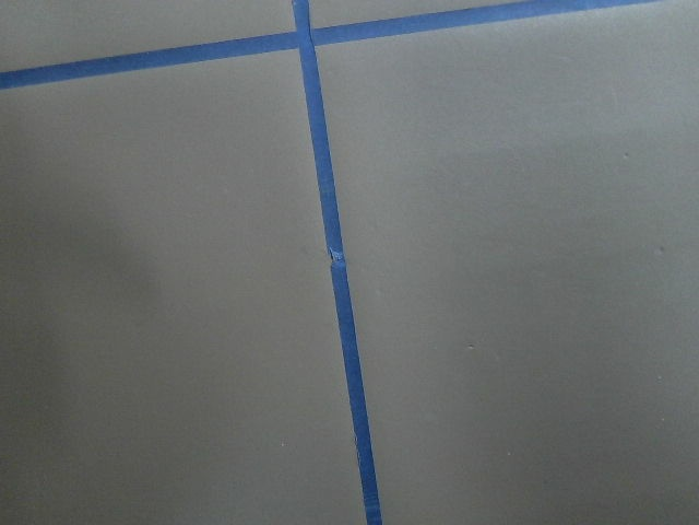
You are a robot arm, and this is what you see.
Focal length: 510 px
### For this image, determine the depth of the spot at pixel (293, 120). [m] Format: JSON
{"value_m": 0.317}

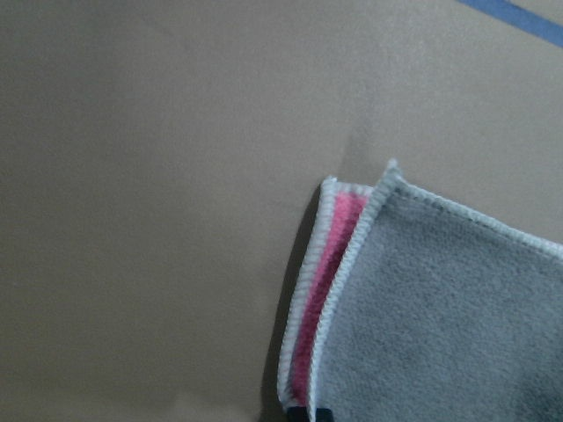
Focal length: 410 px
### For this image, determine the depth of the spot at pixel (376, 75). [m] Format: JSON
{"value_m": 0.176}

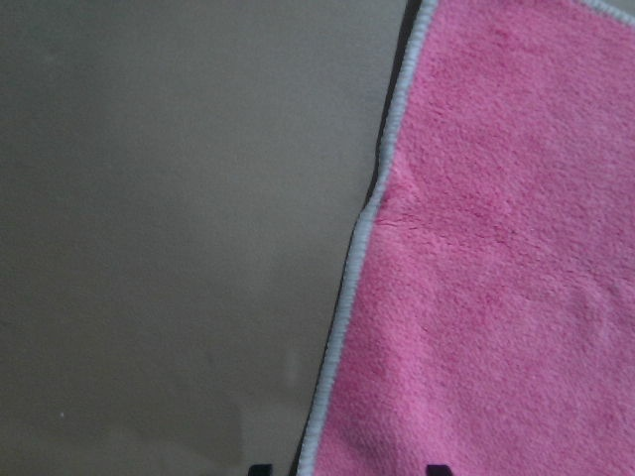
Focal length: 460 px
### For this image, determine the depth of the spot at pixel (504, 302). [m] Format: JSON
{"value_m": 0.188}

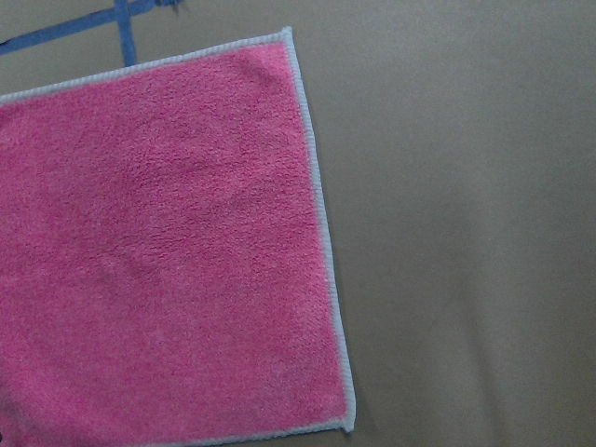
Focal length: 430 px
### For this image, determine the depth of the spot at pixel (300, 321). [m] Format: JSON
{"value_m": 0.253}

